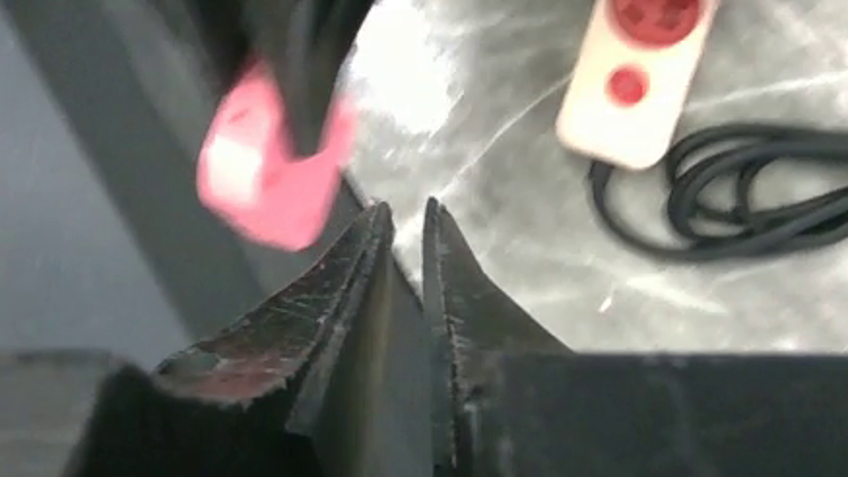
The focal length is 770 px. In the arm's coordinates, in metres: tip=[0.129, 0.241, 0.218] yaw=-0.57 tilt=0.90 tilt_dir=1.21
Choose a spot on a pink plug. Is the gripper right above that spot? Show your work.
Pink plug: at (272, 196)
Where the gripper would land: (545, 169)
Error right in the image ≈ -0.057 m
Error up in the image ≈ -0.001 m
Image right, in the arm's axes = (cos(yaw), sin(yaw)) = (cos(-0.57), sin(-0.57)) = (0.842, -0.540)
Image up, in the arm's axes = (-sin(yaw), cos(yaw)) = (0.540, 0.842)
Move = error right · image right + error up · image up = -0.057 · (0.842, -0.540) + (-0.001) · (0.540, 0.842) = (-0.049, 0.030) m
Target = tip + move = (0.129, 0.241) + (-0.049, 0.030) = (0.080, 0.271) m
Length of the move = √((-0.049)² + 0.030²) = 0.057 m
Lined up (within 0.02 m)? 0.057 ≥ 0.02, so no
